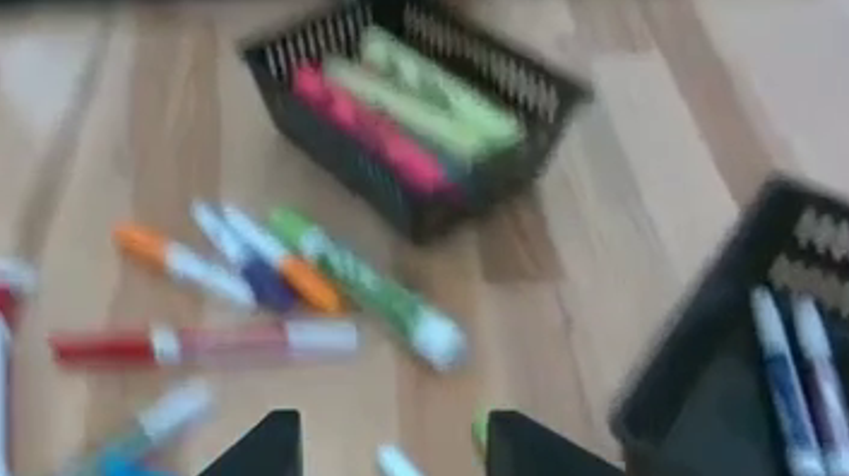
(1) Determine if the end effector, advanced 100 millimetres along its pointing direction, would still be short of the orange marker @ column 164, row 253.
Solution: yes
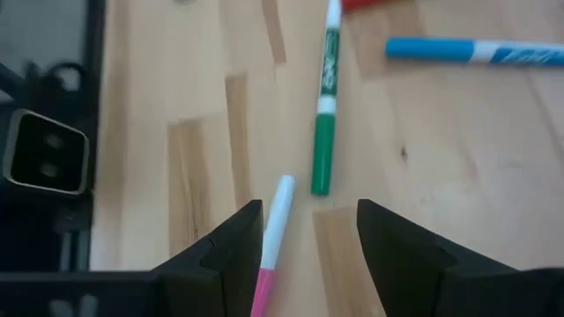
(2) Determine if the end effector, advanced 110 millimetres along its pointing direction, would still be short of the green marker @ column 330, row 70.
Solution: no
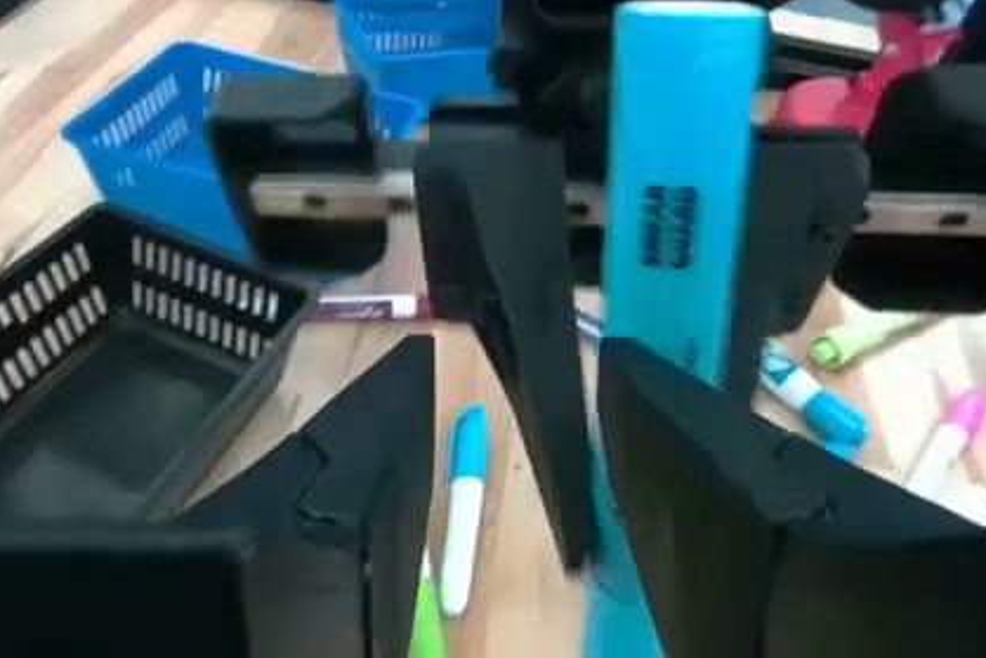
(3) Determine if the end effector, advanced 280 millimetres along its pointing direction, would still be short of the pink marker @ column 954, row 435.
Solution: no
